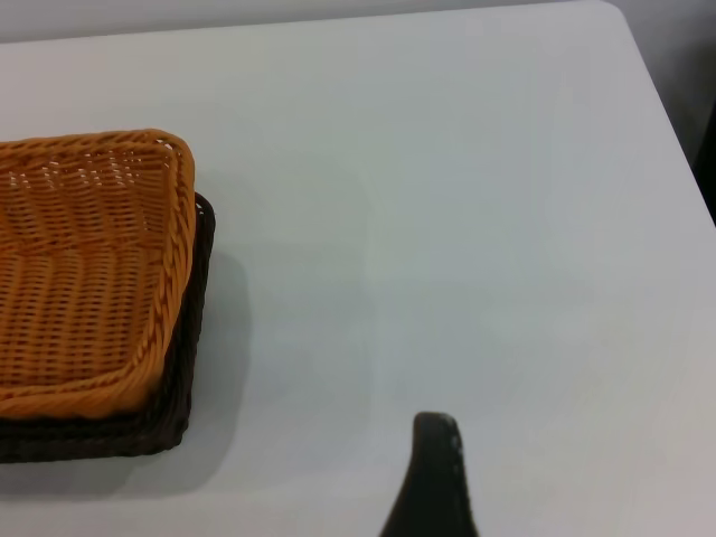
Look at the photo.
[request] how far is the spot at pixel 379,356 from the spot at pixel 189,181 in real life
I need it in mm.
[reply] Estimated: 195 mm.
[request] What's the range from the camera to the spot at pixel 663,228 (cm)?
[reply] About 57.7 cm from the camera.
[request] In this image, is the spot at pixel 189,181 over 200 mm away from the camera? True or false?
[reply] true
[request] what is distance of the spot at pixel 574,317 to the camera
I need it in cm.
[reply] It's about 53.5 cm away.
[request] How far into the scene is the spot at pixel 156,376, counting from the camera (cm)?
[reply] 39.1 cm, roughly.
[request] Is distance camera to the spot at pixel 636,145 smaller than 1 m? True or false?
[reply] true
